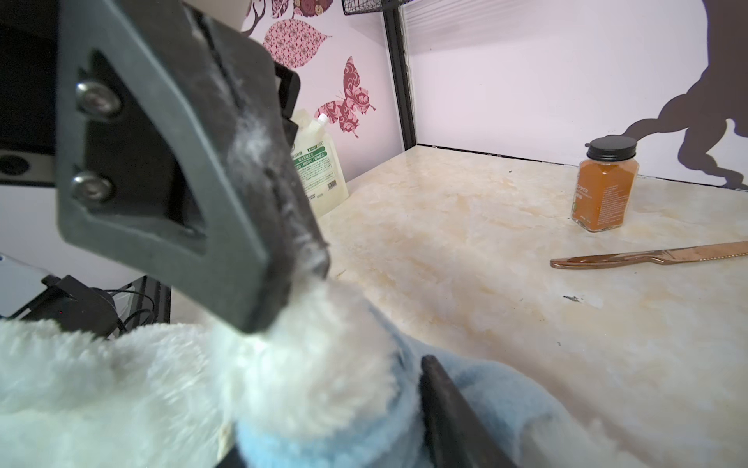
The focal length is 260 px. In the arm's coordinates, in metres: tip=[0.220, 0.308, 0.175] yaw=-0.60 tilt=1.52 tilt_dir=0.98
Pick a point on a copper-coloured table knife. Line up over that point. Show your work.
Copper-coloured table knife: pixel (648, 257)
Where the gripper would land: (360, 372)
Offset right in the picture ≈ 0.292 m
Offset up in the picture ≈ 0.177 m
Picture right, in the arm's axes = (cos(yaw), sin(yaw)) = (cos(-0.60), sin(-0.60)) = (0.825, -0.565)
Picture up, in the arm's axes = (-sin(yaw), cos(yaw)) = (0.565, 0.825)
Move = offset right × picture right + offset up × picture up = 0.292 × (0.825, -0.565) + 0.177 × (0.565, 0.825) = (0.341, -0.019) m
Goal = tip + move = (0.220, 0.308) + (0.341, -0.019) = (0.561, 0.289) m
Distance to move = √(0.341² + (-0.019)²) = 0.342 m
Lined up to begin with (within 0.02 m)? 0.342 ≥ 0.02, so no
